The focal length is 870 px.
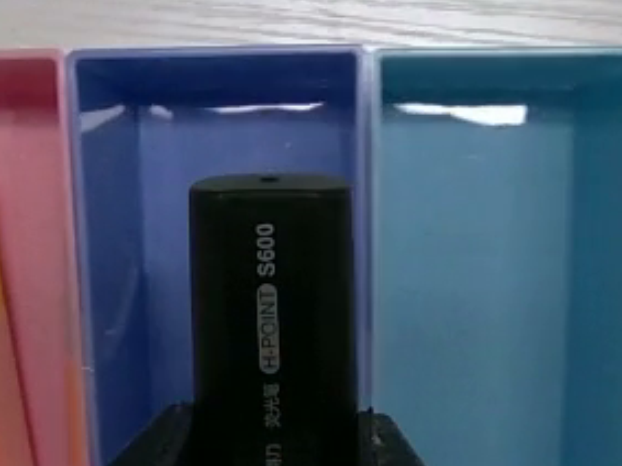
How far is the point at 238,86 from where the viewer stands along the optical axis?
259 mm

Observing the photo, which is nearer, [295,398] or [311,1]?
[295,398]

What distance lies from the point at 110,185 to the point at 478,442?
150 millimetres

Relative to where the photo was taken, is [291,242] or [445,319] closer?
[291,242]

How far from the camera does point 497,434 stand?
29.2cm

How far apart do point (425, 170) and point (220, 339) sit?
17.0cm

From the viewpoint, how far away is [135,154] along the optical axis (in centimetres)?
28.5

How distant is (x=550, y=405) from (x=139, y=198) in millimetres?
155

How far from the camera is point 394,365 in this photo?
291mm

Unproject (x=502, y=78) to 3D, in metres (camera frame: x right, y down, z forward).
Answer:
(0.055, -0.044, 0.254)

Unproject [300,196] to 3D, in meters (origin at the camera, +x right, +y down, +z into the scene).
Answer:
(-0.002, -0.005, 0.126)

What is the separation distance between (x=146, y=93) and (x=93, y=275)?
0.07 m

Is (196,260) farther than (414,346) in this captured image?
No

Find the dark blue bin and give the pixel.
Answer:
(119, 216)

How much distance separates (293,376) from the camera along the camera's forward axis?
0.421 ft

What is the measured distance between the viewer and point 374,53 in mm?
216

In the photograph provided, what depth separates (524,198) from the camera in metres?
0.29

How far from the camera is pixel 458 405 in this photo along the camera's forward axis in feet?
0.96
